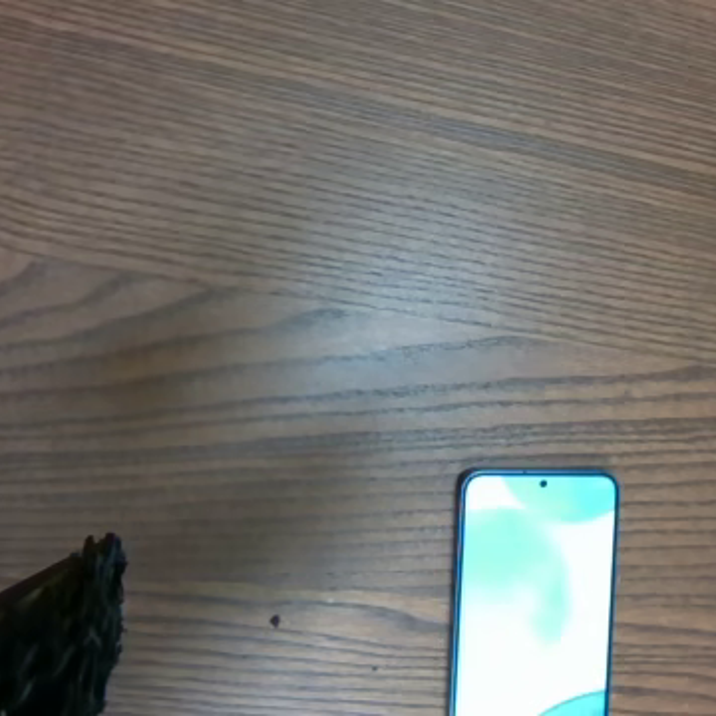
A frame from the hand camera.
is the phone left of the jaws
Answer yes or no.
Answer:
No
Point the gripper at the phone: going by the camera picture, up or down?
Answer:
down
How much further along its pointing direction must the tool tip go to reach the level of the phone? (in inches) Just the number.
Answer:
5.4
